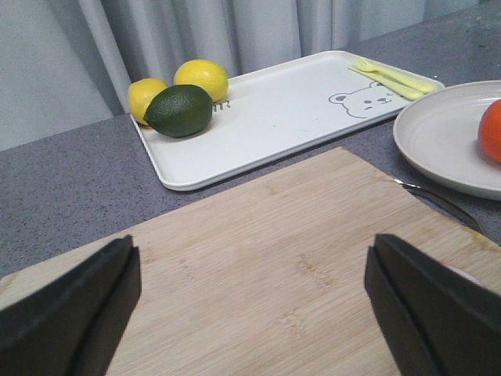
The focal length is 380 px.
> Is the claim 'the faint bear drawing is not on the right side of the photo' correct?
No
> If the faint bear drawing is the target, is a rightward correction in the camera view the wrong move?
No
